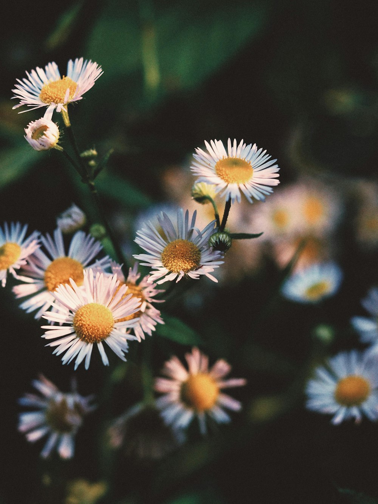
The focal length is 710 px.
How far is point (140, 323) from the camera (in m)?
0.139
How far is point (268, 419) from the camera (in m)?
0.197
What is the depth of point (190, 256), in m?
0.139
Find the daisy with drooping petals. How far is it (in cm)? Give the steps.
Location: (91, 318)
Edge pixels: (53, 352), (126, 287)
Size in the image = √((126 − 53)² + (352 − 287)²) = 98 px
Real size ≈ 1.9 cm
Distance = focal length × real size ÷ size in the image = 710 × 1.9 ÷ 98 = 13.8 cm
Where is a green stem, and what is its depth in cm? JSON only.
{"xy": [225, 214], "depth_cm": 13.4}
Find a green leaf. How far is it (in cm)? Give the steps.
Location: (177, 331)
Edge pixels: (158, 324), (202, 343)
Size in the image = √((202 − 158)² + (343 − 324)²) = 48 px
Real size ≈ 1.0 cm
Distance = focal length × real size ÷ size in the image = 710 × 1.0 ÷ 48 = 14.8 cm
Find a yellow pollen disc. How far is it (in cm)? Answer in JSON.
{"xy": [135, 294], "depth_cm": 14.2}
